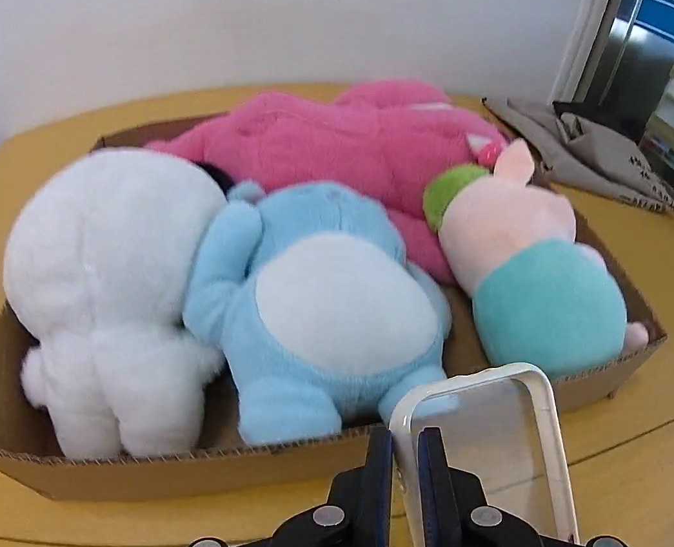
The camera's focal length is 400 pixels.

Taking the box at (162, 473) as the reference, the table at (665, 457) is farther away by 64 millimeters.
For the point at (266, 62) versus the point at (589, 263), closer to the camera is the point at (589, 263).
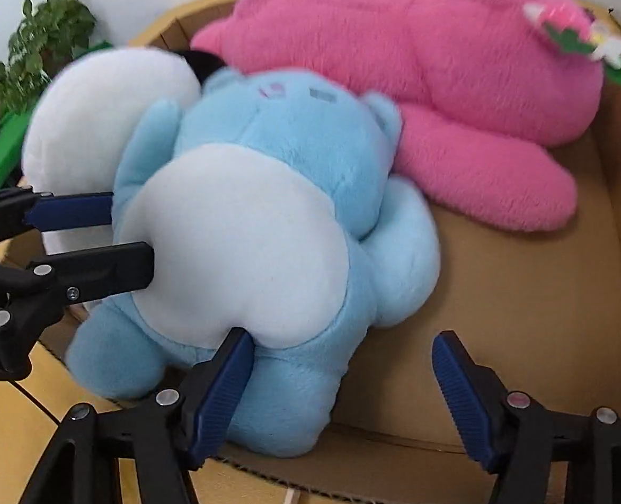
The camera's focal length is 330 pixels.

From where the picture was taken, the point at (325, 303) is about 113 millimeters away.
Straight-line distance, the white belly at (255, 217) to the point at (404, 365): 106 millimeters.
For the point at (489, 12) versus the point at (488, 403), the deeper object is the point at (489, 12).
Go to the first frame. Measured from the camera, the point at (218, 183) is 282 millimeters away.
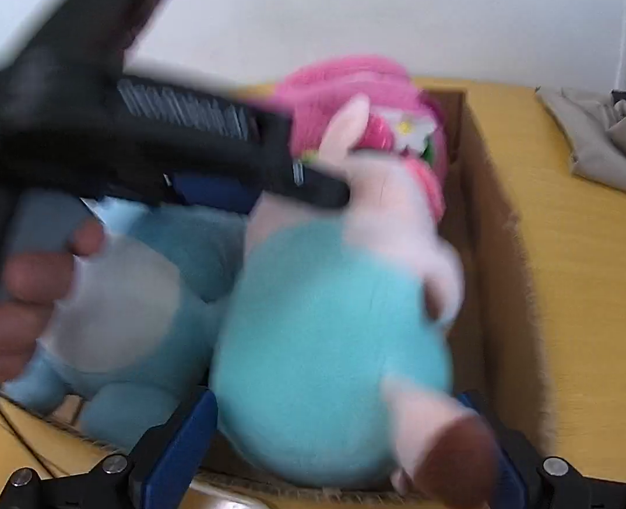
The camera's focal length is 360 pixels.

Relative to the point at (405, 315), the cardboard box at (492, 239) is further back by 98 millimeters.
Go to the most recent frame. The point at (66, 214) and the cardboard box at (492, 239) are 221 millimeters apart.
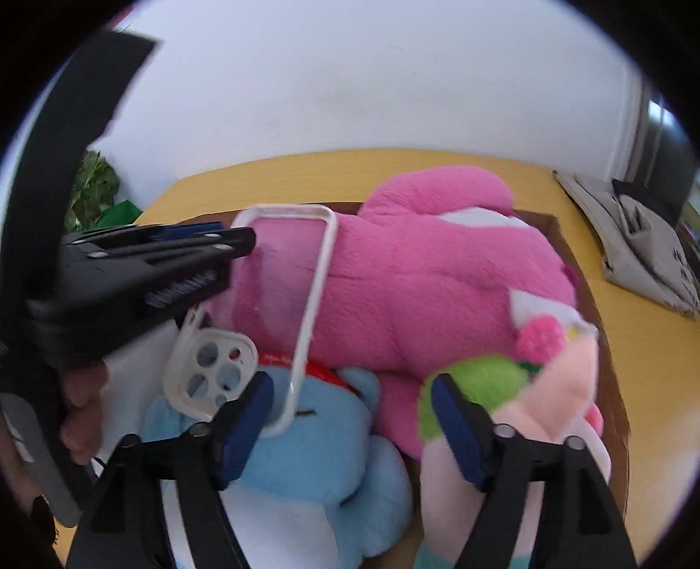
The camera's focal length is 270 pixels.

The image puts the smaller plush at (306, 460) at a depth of 114 millimeters.
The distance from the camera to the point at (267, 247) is 160 millimeters.
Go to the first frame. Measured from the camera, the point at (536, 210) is 247 millimeters away.
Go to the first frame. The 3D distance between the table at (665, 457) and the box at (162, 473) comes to 366 millimeters.
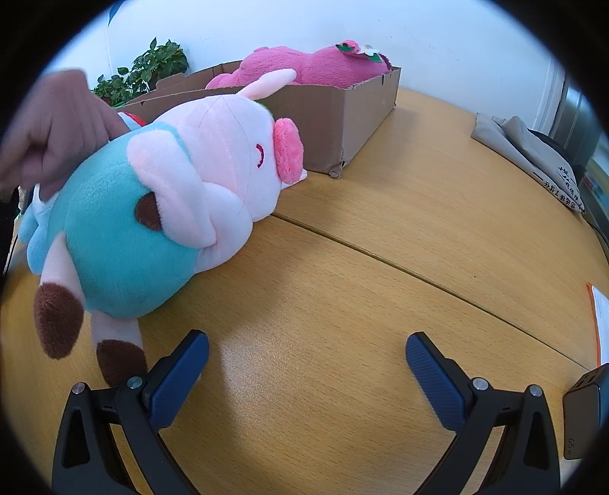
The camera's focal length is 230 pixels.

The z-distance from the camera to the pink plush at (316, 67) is 238 millimeters.
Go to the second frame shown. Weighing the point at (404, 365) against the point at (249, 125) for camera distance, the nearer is the point at (249, 125).
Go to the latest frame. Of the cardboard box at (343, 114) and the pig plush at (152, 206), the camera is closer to the pig plush.
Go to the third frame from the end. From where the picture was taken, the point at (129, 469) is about 67 millimeters away.
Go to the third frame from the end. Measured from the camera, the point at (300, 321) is 113 millimeters away.
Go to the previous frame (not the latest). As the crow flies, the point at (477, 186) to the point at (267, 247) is 172 millimeters.
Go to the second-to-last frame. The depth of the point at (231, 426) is 76 millimeters.
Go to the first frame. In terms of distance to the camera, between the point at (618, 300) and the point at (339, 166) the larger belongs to the point at (339, 166).
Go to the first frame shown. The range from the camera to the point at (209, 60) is 698 millimeters.
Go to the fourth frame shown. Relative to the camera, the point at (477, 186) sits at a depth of 191 millimeters.
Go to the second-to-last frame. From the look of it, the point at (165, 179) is 733 millimeters from the camera.
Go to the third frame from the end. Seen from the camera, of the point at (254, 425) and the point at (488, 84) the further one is the point at (488, 84).
